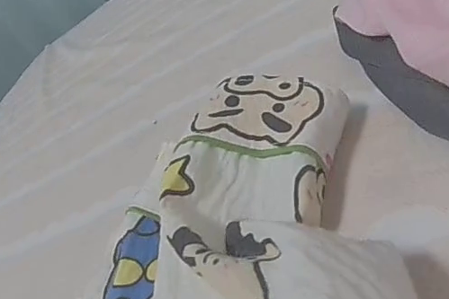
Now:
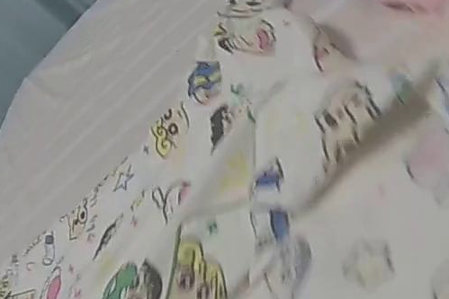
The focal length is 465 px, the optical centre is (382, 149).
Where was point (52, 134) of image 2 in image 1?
[13, 152]
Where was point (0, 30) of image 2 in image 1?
out of view
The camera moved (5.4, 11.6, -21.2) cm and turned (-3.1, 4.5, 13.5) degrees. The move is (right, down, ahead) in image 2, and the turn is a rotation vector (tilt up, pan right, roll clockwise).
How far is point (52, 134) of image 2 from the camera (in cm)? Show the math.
In image 1: (13, 152)
Lens distortion: too large to triangulate
Estimated depth ~ 66.3 cm
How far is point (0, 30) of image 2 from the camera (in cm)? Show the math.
In image 1: out of view, so can't triangulate
Estimated depth ~ 131.4 cm
